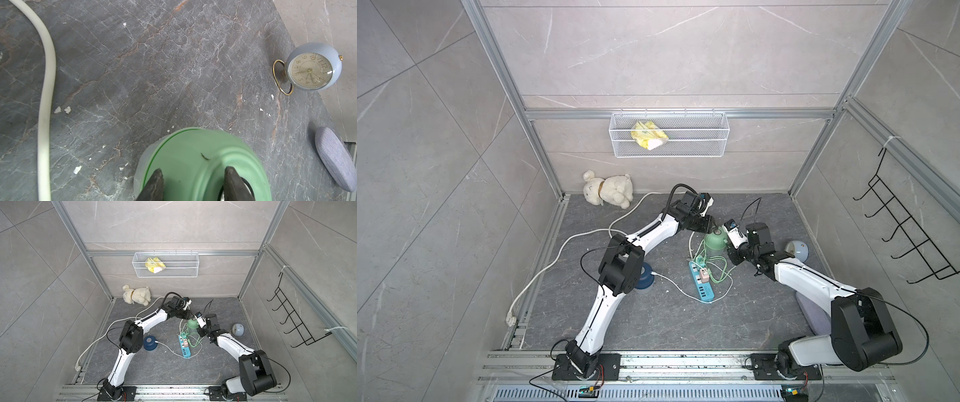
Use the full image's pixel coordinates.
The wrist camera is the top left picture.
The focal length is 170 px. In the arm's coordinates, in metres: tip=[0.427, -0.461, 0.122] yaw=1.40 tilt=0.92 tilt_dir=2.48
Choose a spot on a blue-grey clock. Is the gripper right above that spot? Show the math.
Blue-grey clock: at (312, 69)
Where the gripper would land: (194, 179)
Gap right in the image: about 0.279 m
Gap up in the image: about 0.136 m
Image right, in the arm's axes = (cos(yaw), sin(yaw)) = (cos(1.40), sin(1.40)) = (0.170, 0.985)
Image up, in the arm's axes = (-sin(yaw), cos(yaw)) = (-0.985, 0.170)
Move = gap right * image right + gap up * image up = 0.279 * (0.170, 0.985) + 0.136 * (-0.985, 0.170) = (-0.087, 0.298) m
Target = tip + move = (0.427, -0.461) + (-0.087, 0.298) = (0.340, -0.163) m
Distance to move = sqrt((-0.087)^2 + 0.298^2) = 0.310 m
Lined up (within 0.02 m)? 0.310 >= 0.02, so no
